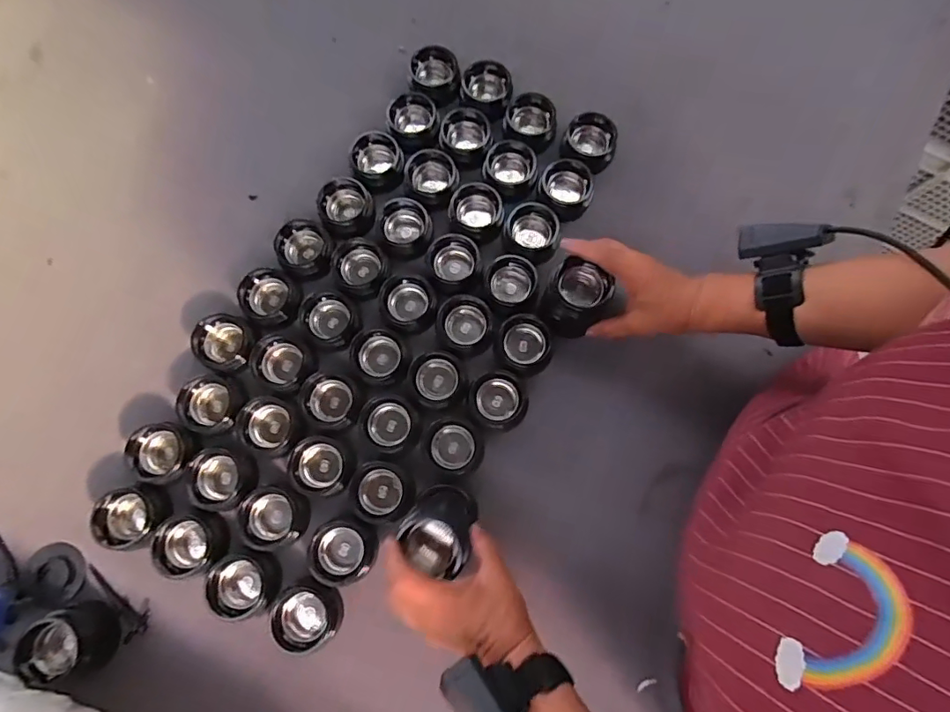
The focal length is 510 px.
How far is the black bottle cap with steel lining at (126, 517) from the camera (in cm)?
52.9
